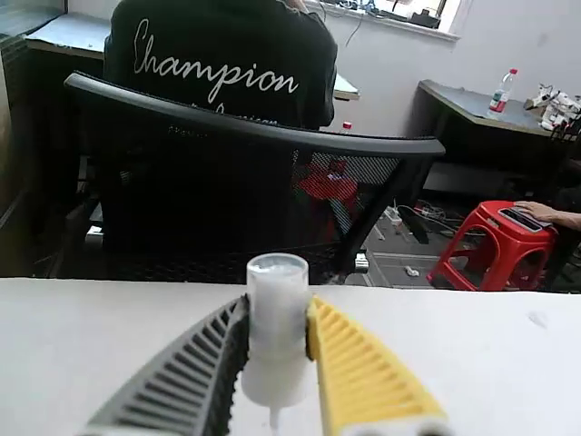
> depth of the spot at pixel column 77, row 63
1.32 metres.
> how far is the spot at pixel column 53, row 228 from the spot at pixel column 491, row 272 in real life
1.67 metres.
> Tell me the distance from the viewpoint to the spot at pixel column 534, row 101.
1.85 metres.
